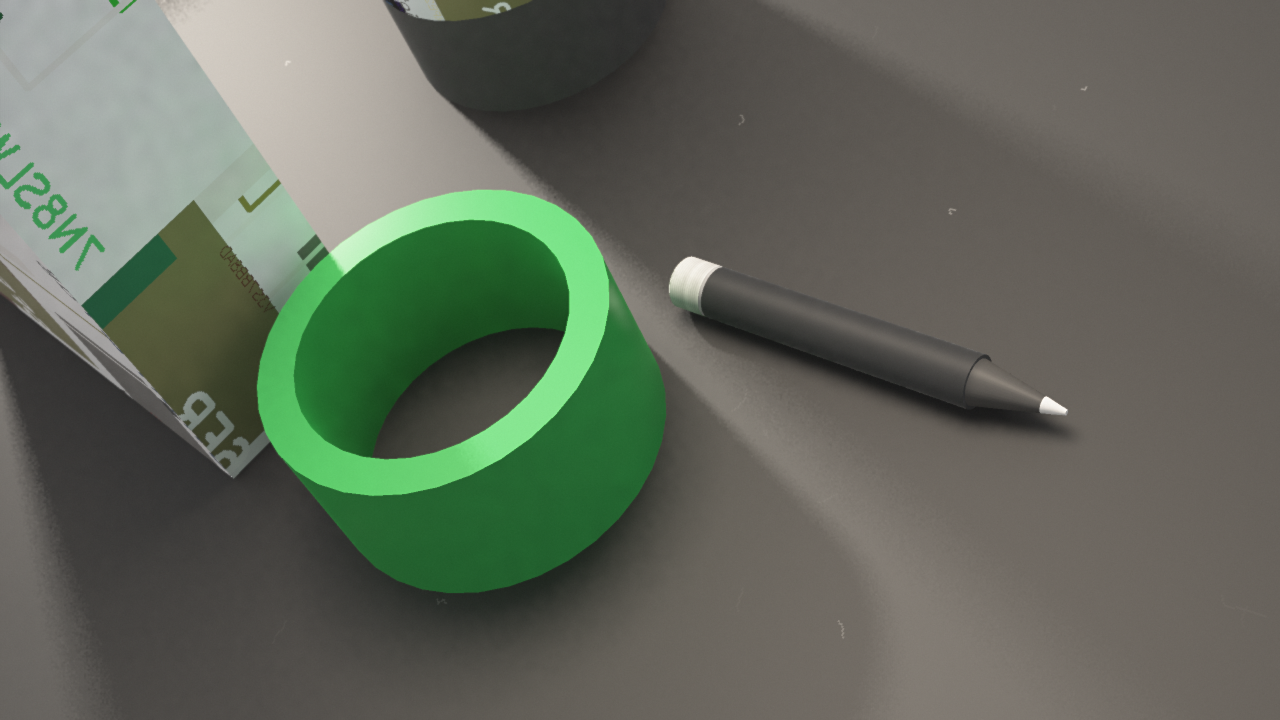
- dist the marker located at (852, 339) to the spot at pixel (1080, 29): 12.9 cm
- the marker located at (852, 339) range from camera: 46.9 cm
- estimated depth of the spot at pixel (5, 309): 60.4 cm
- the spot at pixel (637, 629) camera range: 45.4 cm
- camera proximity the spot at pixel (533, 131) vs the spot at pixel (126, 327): the spot at pixel (126, 327)
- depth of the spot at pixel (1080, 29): 52.8 cm
